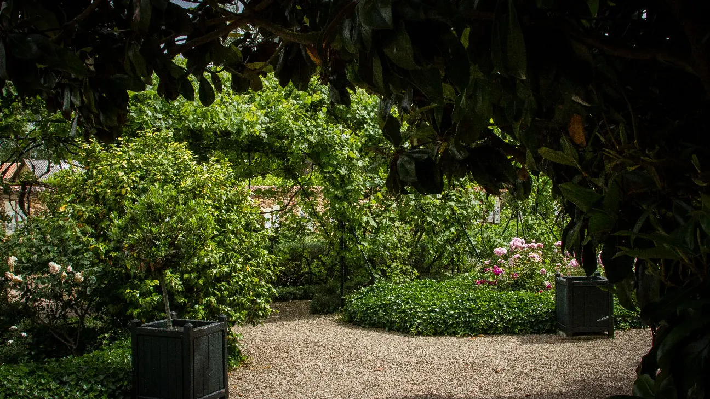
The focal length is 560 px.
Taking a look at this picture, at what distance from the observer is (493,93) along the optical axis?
1.21 meters

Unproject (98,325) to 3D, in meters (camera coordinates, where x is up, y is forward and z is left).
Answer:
(-1.34, 5.95, 2.72)

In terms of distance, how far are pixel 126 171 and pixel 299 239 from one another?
457cm

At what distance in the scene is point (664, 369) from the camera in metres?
0.80

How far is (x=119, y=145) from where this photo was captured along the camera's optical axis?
632cm

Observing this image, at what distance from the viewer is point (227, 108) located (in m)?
7.52

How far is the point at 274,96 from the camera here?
318 inches

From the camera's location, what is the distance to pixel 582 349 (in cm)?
618

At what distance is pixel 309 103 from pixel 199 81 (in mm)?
6592

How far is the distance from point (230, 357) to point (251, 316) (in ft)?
1.44

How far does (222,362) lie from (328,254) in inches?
226

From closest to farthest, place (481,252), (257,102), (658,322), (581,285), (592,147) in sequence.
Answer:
(658,322) → (592,147) → (581,285) → (257,102) → (481,252)

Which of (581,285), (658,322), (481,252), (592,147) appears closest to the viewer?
(658,322)

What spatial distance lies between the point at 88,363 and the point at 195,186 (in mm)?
1774

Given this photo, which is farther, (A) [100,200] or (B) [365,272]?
(B) [365,272]

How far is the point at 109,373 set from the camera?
4.20 meters

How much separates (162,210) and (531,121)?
3734 mm

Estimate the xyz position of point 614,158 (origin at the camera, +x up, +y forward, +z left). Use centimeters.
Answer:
(9, 131, -60)

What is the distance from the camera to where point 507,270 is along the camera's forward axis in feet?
28.3

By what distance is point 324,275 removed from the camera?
10.6 meters

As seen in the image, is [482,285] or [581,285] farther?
[482,285]

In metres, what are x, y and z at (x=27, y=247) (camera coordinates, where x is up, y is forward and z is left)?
(-0.43, 4.96, 2.89)

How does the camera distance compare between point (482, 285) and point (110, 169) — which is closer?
point (110, 169)
